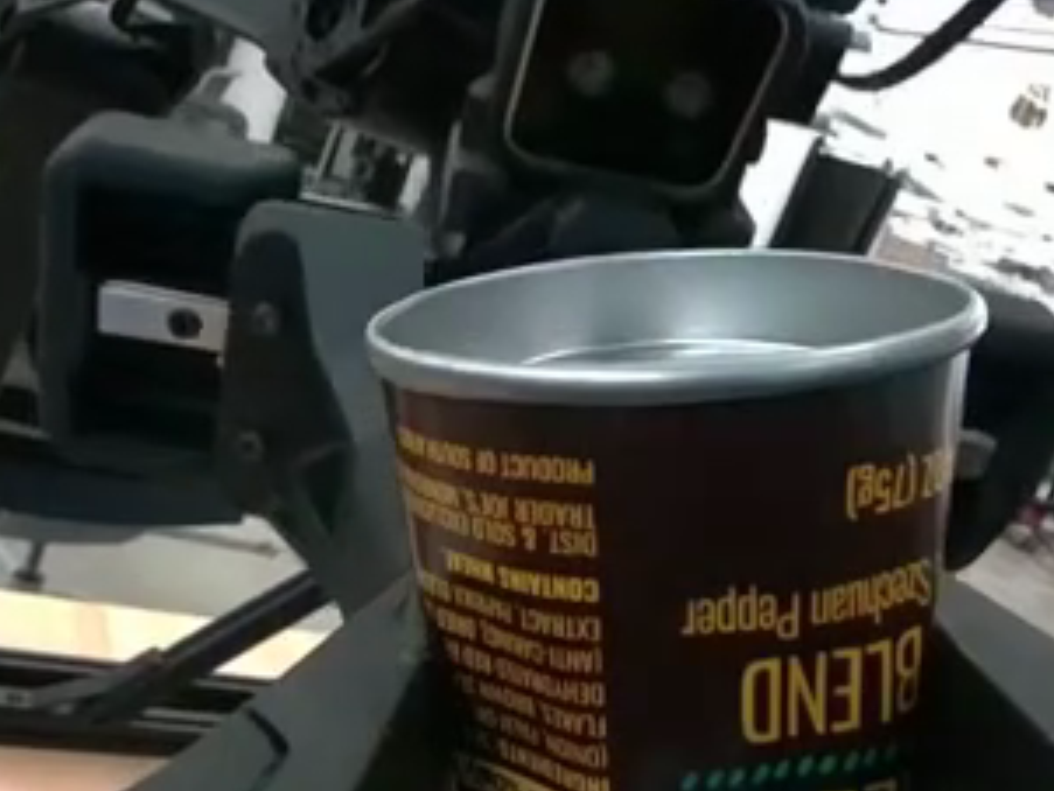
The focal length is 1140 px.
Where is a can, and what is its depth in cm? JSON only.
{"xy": [695, 642], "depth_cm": 7.6}
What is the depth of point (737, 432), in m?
0.07
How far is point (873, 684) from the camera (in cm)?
8.0
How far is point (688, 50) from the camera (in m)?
0.20
